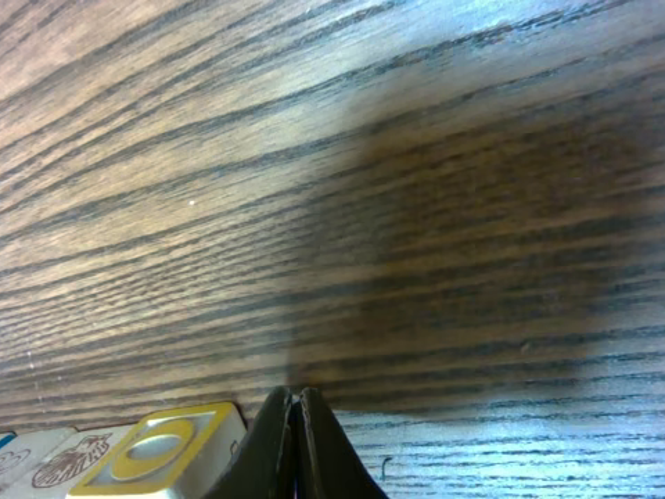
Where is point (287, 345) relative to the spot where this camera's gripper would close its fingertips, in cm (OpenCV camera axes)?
(-0.2, -1.3, 0.5)

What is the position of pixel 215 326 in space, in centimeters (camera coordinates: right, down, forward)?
(-2.8, 1.8, 10.4)

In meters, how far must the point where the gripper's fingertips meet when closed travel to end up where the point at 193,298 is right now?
0.04

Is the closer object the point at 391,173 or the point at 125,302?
the point at 391,173

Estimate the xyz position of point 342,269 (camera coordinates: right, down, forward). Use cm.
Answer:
(0.2, 0.4, 9.1)

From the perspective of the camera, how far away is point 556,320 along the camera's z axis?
0.08 meters

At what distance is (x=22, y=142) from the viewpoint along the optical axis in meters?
0.10

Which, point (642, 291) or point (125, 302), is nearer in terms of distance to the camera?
point (642, 291)

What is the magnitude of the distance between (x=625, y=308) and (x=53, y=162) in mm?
124

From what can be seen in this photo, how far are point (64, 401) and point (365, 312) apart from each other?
0.324 feet

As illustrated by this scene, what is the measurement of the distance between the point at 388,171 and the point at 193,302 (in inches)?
2.16

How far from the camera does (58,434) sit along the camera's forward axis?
0.13 metres

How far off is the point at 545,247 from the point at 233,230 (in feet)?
0.20

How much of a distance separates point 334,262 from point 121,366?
2.71 inches

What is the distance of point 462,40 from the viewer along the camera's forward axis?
7.5 cm

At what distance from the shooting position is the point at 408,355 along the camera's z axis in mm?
93

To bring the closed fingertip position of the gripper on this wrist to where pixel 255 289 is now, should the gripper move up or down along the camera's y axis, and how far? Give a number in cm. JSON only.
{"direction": "up", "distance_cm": 2.6}

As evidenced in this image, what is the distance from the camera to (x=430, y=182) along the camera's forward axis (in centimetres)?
8.2

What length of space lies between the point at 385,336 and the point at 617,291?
41 millimetres

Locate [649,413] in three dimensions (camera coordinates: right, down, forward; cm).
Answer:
(5.5, 2.9, 8.3)

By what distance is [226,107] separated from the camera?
0.290 ft

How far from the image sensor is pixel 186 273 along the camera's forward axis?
0.335 ft

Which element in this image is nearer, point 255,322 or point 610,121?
point 610,121

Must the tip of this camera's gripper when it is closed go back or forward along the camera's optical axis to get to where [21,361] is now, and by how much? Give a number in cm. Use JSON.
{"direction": "forward", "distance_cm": 3.4}

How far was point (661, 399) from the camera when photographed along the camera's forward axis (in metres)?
0.08
